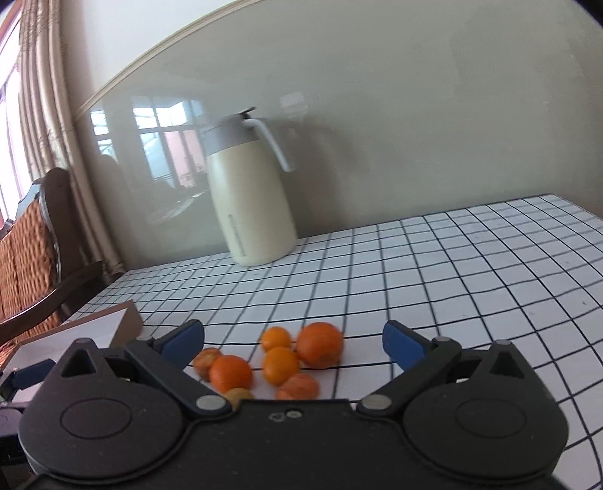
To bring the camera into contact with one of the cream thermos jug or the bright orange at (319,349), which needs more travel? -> The cream thermos jug.
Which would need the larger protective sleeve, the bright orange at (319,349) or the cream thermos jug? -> The cream thermos jug.
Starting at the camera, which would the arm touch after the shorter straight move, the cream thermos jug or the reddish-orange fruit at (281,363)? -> The reddish-orange fruit.
